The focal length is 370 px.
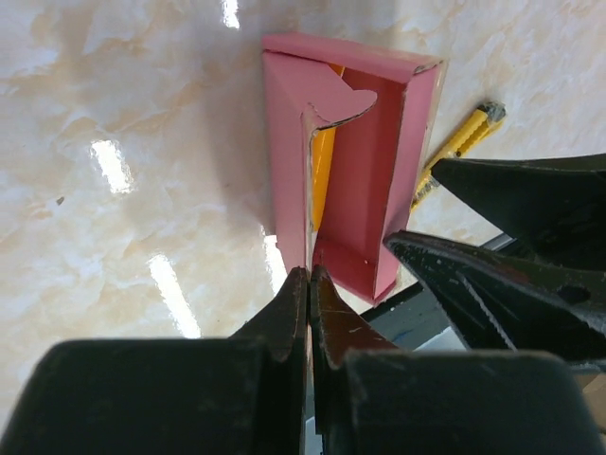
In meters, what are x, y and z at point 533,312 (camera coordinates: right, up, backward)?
(0.092, -0.034, -0.150)

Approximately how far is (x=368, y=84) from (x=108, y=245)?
154 mm

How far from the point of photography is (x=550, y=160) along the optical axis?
18.5cm

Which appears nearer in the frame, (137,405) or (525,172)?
(137,405)

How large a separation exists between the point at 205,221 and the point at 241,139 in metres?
0.053

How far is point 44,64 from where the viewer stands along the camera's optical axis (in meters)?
0.141

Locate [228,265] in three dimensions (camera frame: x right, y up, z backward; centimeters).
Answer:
(-5.3, -2.5, -24.7)

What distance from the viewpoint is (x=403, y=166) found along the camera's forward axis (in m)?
0.163

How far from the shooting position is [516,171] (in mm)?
186

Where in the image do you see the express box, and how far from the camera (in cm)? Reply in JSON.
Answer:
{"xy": [374, 180], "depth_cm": 18.0}

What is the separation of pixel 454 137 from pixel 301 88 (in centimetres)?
19.8

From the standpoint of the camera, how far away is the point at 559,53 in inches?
12.41

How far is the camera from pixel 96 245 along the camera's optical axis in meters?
0.191

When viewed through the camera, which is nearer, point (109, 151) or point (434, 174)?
point (109, 151)

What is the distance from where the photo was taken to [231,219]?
0.228 metres

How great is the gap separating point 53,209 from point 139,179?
0.132 ft

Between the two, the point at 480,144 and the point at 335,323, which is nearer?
the point at 335,323

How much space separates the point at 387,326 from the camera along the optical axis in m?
0.416
